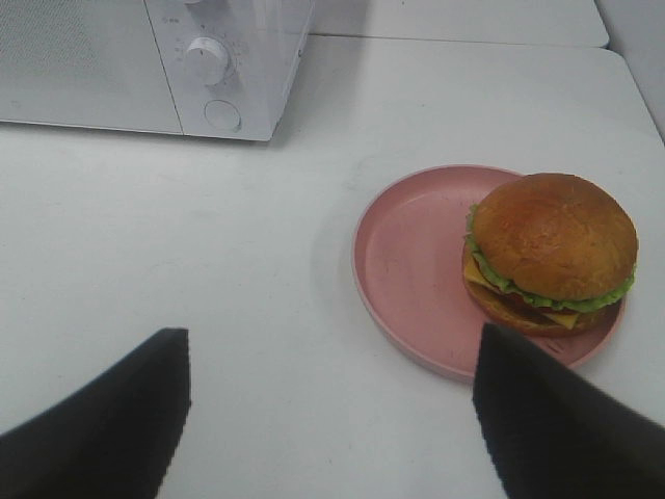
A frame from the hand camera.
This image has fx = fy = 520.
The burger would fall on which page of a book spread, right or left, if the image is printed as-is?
right
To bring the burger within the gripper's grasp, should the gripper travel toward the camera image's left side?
no
